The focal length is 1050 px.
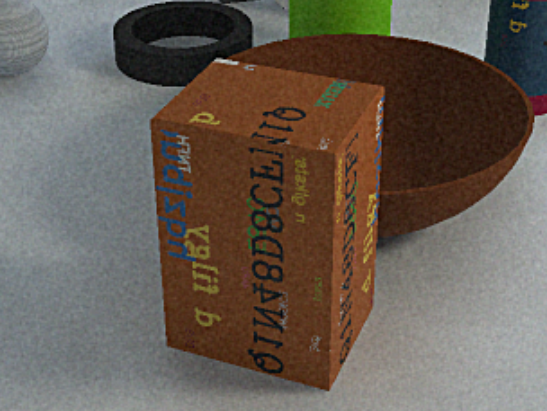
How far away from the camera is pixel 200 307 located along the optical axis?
475 millimetres

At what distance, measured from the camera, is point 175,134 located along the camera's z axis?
0.430 m

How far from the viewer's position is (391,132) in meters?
0.650

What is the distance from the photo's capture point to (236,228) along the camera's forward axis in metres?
0.443

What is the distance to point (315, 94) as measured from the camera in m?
0.448

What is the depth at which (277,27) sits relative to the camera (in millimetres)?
816

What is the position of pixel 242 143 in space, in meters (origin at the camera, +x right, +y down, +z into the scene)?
(-0.013, -0.025, 0.419)

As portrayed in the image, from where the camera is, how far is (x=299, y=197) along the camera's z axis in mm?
422

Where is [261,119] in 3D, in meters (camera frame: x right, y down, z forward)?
(-0.005, -0.035, 0.429)

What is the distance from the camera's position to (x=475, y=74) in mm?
626

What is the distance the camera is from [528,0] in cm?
64.6
